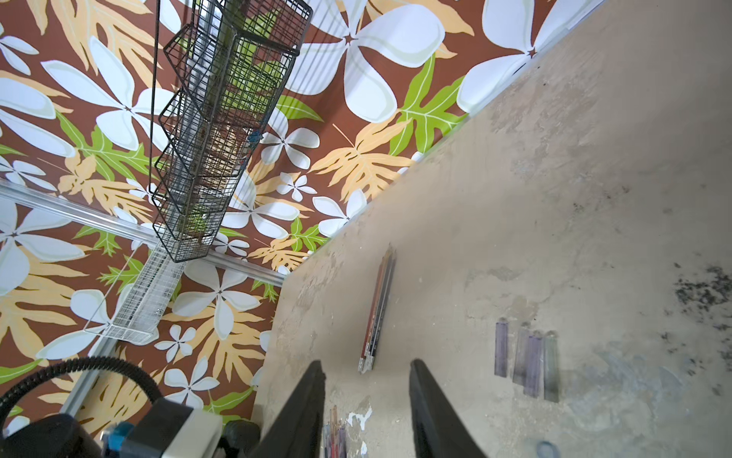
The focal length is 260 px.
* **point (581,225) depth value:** 24 cm.
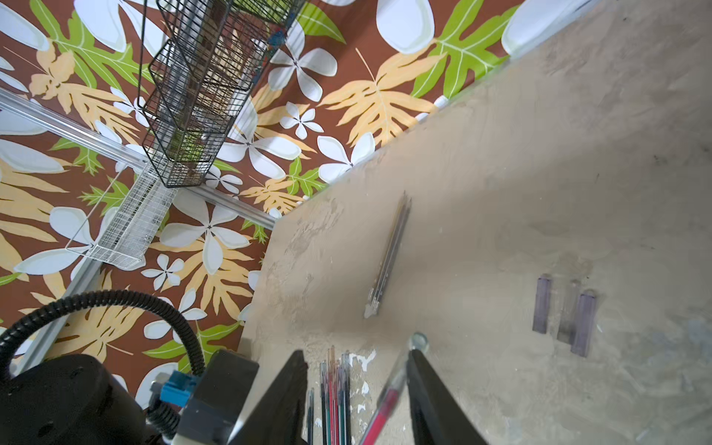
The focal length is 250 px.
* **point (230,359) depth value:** 14 cm.
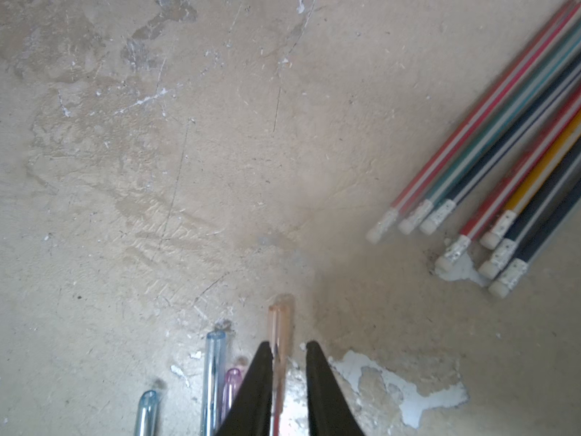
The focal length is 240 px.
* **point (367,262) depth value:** 13 cm.
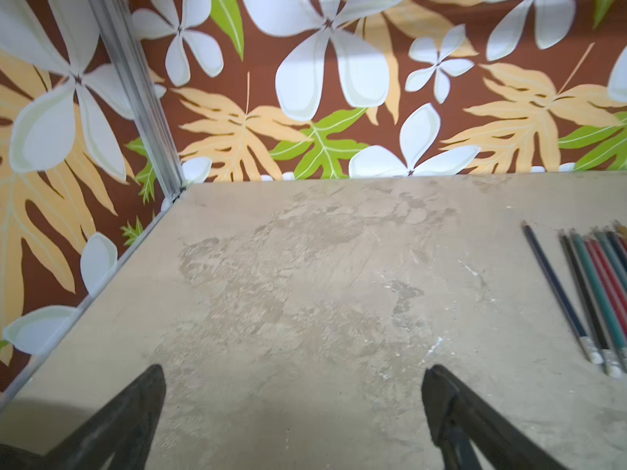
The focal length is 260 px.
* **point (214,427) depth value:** 20 cm.
